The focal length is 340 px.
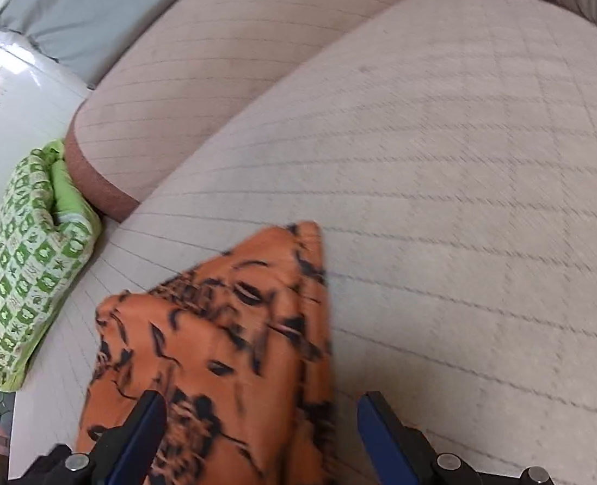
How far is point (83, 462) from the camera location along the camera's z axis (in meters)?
0.058

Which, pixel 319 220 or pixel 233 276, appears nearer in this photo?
pixel 233 276

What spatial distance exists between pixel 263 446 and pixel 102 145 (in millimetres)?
597

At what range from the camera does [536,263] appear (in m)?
0.147

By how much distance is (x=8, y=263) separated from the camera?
18.91 inches

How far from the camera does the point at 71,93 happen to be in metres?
0.660

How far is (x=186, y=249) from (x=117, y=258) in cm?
21.9

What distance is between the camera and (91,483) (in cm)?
5.4

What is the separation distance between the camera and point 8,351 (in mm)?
492

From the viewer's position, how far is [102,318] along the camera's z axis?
10.92 inches

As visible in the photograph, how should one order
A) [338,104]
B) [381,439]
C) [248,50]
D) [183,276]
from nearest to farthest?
[381,439] < [183,276] < [338,104] < [248,50]

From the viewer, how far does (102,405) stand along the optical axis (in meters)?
0.206

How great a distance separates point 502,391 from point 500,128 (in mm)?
177

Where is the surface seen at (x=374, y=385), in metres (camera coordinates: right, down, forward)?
(0.043, 0.075, 0.166)

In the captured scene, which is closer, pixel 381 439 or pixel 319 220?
pixel 381 439

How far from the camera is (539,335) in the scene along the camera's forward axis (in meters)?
0.128

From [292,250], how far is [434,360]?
4.11 inches

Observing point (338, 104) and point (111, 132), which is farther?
point (111, 132)

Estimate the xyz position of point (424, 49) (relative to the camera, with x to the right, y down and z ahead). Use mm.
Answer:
(140, -214, 302)

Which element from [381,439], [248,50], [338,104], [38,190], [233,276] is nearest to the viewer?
[381,439]

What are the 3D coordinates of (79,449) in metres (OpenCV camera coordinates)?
(-0.170, 0.156, 0.182)

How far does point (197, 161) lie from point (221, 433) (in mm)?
427

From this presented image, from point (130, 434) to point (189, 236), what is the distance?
309 mm
